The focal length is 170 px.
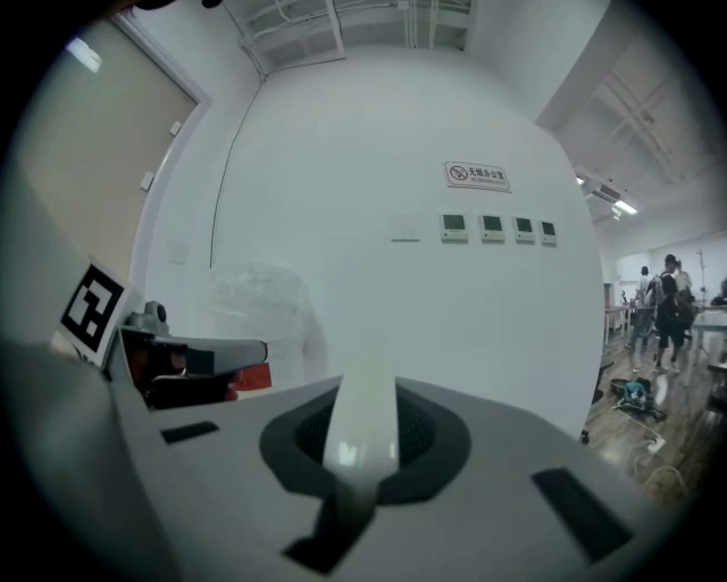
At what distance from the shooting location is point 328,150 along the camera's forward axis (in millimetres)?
549

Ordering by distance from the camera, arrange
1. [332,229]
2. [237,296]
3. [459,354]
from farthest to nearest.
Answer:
[332,229]
[459,354]
[237,296]

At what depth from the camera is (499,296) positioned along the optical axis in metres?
0.448

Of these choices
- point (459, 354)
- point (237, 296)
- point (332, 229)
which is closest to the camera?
point (237, 296)

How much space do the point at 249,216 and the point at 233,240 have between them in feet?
0.377

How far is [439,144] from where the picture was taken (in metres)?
0.502

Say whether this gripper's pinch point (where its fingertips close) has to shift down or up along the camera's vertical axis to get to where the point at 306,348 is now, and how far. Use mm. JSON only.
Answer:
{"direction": "down", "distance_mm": 127}

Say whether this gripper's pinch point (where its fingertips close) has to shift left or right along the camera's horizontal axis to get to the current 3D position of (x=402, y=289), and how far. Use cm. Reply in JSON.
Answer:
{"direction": "right", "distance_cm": 10.8}

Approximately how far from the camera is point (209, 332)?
0.906 ft

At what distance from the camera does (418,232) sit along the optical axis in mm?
490

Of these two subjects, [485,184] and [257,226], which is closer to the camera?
[485,184]

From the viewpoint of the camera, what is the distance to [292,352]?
14.15 inches

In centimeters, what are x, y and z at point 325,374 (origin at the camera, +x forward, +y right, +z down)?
(48.9, -12.9, 25.9)

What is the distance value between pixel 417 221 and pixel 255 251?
1.865 ft

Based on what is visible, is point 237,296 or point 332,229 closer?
point 237,296

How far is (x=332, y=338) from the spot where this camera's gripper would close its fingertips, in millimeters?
411

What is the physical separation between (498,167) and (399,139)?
39.2 centimetres

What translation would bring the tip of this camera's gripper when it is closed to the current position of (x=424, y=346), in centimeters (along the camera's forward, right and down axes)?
(35.8, 17.0, 10.7)

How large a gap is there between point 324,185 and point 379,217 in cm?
23.8

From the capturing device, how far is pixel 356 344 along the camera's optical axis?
486mm

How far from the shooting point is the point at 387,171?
515mm

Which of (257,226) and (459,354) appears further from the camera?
(257,226)

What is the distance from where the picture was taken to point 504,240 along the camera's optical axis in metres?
0.455

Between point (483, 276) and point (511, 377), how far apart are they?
0.348m

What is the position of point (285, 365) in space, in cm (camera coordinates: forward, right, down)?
(33.9, -17.9, 16.5)

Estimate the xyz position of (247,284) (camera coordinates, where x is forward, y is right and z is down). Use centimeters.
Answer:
(29.0, -23.1, -1.1)

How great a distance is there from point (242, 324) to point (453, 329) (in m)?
0.522
